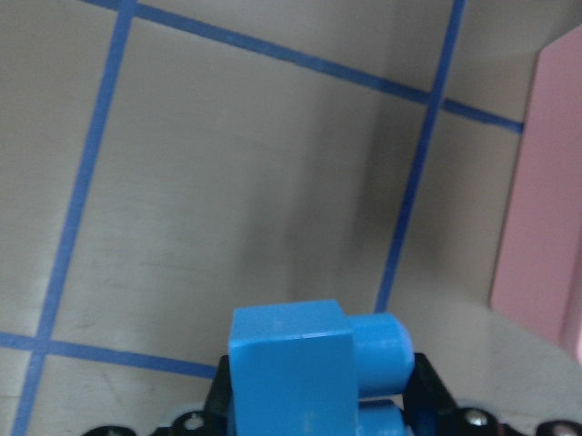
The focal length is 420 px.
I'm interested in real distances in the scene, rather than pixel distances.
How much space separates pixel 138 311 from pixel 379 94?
243mm

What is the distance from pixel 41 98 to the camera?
28.6 cm

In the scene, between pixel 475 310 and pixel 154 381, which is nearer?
pixel 154 381

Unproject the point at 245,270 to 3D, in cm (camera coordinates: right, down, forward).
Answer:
(-3.6, 3.8, 31.6)

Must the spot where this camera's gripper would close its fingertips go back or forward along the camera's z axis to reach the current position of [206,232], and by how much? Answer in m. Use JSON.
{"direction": "forward", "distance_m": 0.149}

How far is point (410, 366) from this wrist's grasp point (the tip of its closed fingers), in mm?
36

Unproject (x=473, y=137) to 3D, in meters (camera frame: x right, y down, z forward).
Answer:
(0.146, -0.067, 0.343)

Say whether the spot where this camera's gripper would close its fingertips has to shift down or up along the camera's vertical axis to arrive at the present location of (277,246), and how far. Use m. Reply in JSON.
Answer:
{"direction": "up", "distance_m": 0.037}

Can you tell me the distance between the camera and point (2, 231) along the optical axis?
0.29 meters

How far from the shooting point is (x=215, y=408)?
0.385 feet

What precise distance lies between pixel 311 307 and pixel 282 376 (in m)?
0.03

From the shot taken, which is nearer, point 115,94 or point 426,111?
point 115,94

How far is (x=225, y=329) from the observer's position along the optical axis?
0.32 metres

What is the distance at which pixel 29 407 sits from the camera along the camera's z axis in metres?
0.29

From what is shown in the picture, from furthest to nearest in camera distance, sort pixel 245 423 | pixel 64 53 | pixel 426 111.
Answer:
pixel 426 111 > pixel 64 53 > pixel 245 423

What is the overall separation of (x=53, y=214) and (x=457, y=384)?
1.115 feet

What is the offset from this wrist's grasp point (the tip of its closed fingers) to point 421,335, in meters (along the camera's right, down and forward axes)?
(0.092, 0.037, 0.183)

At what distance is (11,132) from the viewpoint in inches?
11.18

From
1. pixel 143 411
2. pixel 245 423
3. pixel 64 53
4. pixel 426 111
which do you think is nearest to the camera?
pixel 245 423

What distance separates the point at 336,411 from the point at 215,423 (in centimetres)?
3.9

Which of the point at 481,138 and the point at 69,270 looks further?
the point at 481,138

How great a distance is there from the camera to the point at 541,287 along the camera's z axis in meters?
0.30

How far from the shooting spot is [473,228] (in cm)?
34.7

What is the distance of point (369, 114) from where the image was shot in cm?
32.7

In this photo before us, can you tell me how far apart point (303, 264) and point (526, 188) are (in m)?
0.19

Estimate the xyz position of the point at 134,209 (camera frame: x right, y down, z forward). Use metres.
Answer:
(-0.113, -0.007, 0.300)

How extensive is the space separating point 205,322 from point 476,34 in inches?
12.25
